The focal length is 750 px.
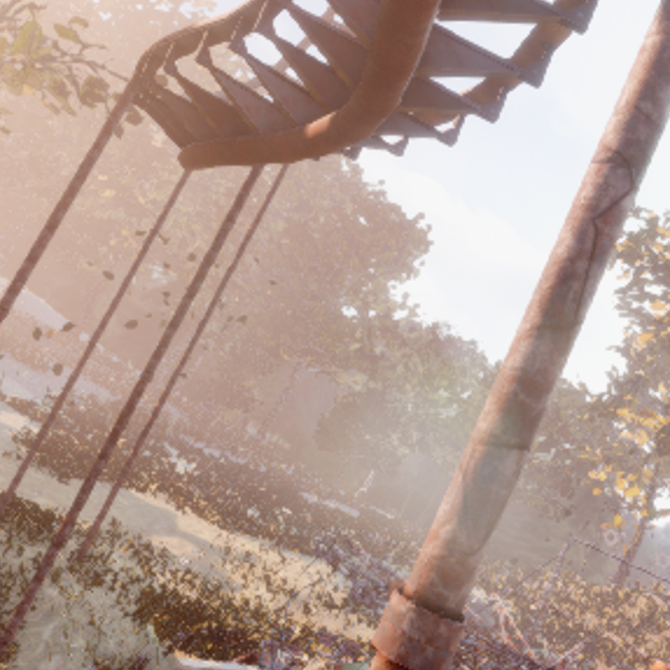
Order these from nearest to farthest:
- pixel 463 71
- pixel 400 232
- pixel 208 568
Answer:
pixel 463 71
pixel 208 568
pixel 400 232

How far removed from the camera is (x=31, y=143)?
6058 centimetres

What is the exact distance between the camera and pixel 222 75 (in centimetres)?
860

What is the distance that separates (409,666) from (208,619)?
1857cm

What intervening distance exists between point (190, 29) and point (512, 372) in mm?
8007

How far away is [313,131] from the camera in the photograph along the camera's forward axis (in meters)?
7.65

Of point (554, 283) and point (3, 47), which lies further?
point (3, 47)

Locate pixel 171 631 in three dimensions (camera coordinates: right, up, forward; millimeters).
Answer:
(-3403, -6536, 17469)

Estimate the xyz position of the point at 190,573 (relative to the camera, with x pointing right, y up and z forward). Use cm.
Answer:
(-390, -682, 2259)

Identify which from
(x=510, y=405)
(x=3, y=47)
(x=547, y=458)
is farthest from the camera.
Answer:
(x=547, y=458)

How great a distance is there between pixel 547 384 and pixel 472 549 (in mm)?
461

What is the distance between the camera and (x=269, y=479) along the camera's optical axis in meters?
52.1

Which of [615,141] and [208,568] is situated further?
[208,568]

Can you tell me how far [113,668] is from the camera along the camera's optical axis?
51.8 ft

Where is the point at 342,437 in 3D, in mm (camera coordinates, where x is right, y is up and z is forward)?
(1022, -7650, 56771)

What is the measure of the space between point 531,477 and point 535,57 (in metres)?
68.2

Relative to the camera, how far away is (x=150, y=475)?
107ft

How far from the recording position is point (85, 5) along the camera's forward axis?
65.4 metres

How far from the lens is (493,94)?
7.09m

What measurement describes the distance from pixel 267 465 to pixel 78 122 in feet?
101

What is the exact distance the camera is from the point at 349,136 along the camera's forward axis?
702 centimetres

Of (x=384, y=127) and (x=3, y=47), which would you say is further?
(x=3, y=47)

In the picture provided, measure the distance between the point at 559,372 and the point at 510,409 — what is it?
0.17 meters
